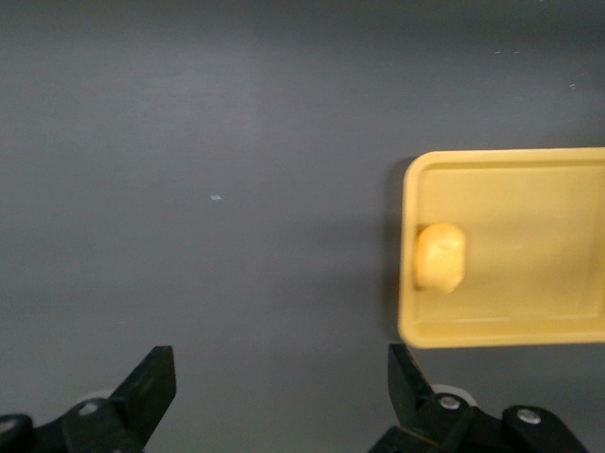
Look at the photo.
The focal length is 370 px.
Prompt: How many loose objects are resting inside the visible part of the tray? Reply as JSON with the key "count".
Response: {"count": 1}

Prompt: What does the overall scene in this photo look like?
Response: A plain dark grey surface fills most of the view, with a few tiny pale specks on it. A yellow tray holding one small rounded yellow-orange object sits at the right, cut off by the photo's edge. Two black gripper parts with metal screws reach in from the bottom corners.

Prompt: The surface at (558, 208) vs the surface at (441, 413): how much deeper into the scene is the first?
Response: 38.4 cm

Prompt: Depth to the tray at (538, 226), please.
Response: 48.9 cm

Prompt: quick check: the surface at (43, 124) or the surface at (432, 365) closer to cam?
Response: the surface at (43, 124)

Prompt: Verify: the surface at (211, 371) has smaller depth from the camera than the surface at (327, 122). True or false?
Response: false

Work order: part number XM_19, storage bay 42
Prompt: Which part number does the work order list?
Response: XM_19

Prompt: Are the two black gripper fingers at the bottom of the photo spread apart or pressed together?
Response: Spread apart

